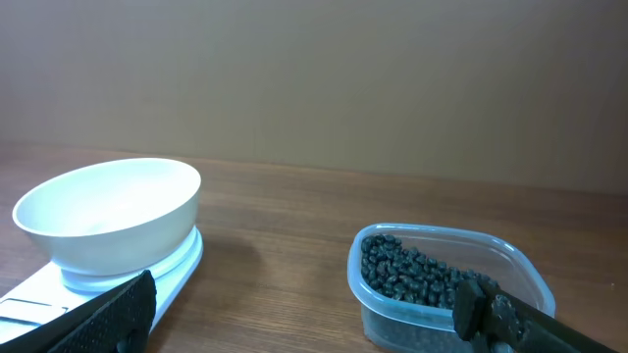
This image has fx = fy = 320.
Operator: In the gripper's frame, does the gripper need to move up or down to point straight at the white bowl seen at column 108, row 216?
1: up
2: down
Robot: 2
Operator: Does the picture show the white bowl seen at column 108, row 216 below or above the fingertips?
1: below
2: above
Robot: 2
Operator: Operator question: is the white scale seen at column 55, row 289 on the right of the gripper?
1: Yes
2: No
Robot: 2
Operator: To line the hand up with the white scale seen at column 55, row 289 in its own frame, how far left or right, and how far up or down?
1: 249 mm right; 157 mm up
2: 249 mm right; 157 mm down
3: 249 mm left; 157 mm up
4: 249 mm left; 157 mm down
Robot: 4
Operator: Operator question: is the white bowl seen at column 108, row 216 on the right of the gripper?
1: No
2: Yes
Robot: 1
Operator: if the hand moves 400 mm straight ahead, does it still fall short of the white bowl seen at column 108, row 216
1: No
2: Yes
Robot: 1
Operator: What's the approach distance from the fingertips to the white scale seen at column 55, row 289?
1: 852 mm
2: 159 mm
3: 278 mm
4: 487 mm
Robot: 2
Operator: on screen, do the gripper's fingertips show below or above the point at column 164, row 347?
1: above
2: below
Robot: 1
